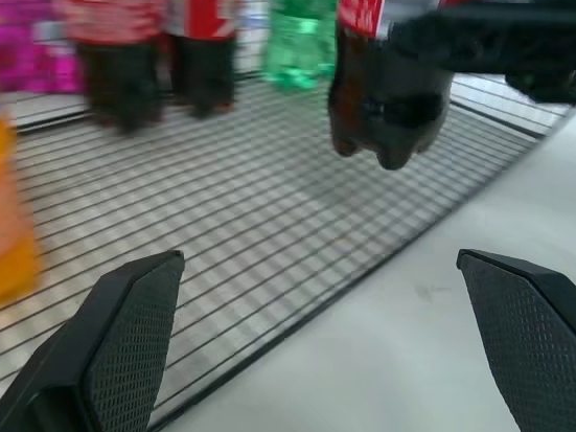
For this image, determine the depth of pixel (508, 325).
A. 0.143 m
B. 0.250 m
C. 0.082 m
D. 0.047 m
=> C
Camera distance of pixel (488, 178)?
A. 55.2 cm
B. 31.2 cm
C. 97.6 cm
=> B
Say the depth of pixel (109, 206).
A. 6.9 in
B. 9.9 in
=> B
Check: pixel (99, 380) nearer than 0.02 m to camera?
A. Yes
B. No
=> B
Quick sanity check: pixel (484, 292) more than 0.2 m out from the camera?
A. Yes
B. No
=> B
